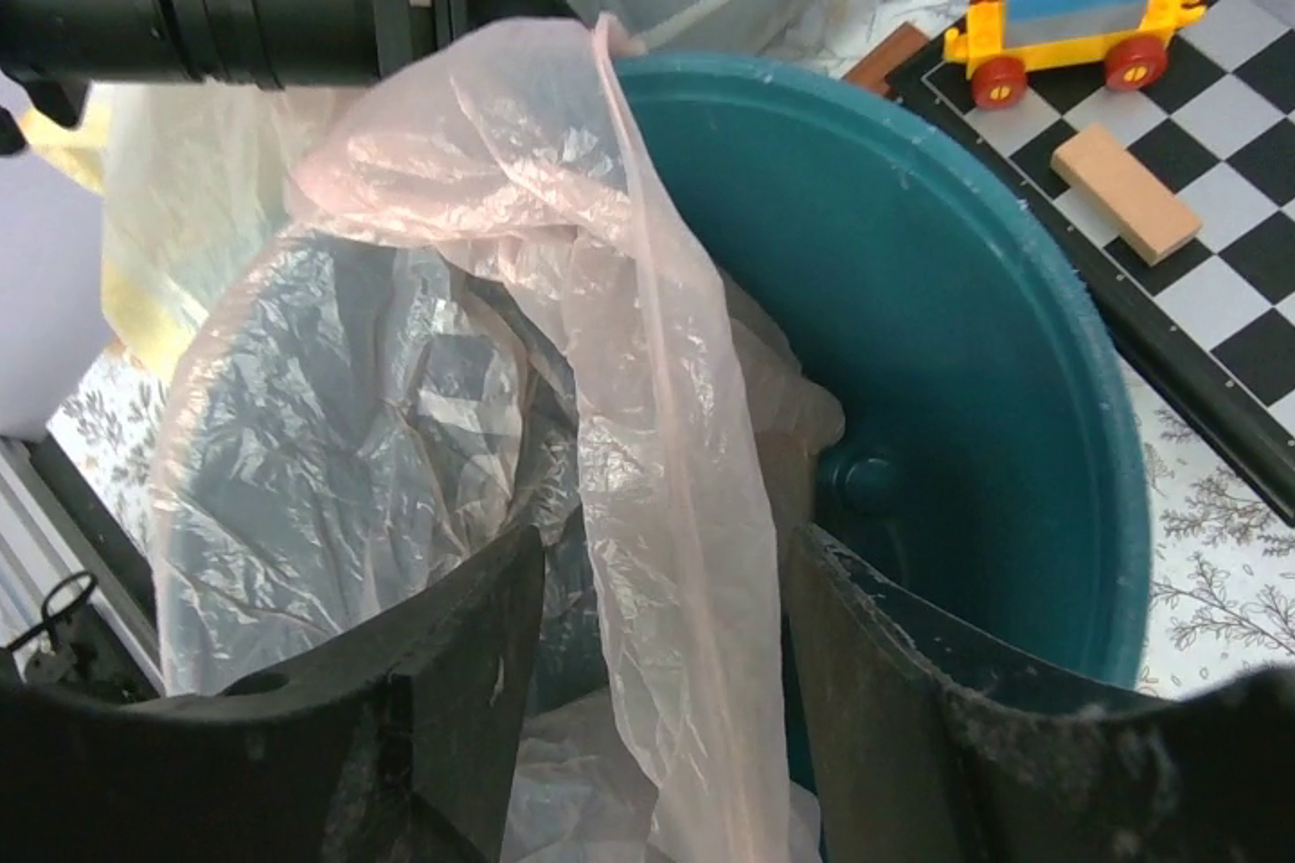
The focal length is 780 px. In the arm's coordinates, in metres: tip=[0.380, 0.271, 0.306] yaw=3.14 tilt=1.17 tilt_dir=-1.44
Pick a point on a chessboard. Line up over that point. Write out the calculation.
Chessboard: pixel (1267, 324)
Spot straight below the gripper: (676, 541)
Gap right in the image ≈ 0.212 m
Gap up in the image ≈ 0.124 m
Image right, in the arm's axes = (cos(yaw), sin(yaw)) = (cos(3.14), sin(3.14)) = (-1.000, 0.002)
Image up, in the arm's axes = (-sin(yaw), cos(yaw)) = (-0.002, -1.000)
Move = gap right × image right + gap up × image up = 0.212 × (-1.000, 0.002) + 0.124 × (-0.002, -1.000) = (-0.212, -0.124) m
Goal = tip + move = (0.380, 0.271) + (-0.212, -0.124) = (0.168, 0.147) m
Distance to move = √((-0.212)² + (-0.124)²) = 0.246 m
Already lined up (within 0.02 m)? 0.246 ≥ 0.02, so no
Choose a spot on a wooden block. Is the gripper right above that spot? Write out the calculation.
Wooden block: pixel (1096, 166)
Spot straight below the gripper: (676, 541)
Gap right in the image ≈ 0.149 m
Gap up in the image ≈ 0.211 m
Image right, in the arm's axes = (cos(yaw), sin(yaw)) = (cos(3.14), sin(3.14)) = (-1.000, 0.002)
Image up, in the arm's axes = (-sin(yaw), cos(yaw)) = (-0.002, -1.000)
Move = gap right × image right + gap up × image up = 0.149 × (-1.000, 0.002) + 0.211 × (-0.002, -1.000) = (-0.149, -0.211) m
Goal = tip + move = (0.380, 0.271) + (-0.149, -0.211) = (0.231, 0.060) m
Distance to move = √((-0.149)² + (-0.211)²) = 0.258 m
Lined up (within 0.02 m)? 0.258 ≥ 0.02, so no
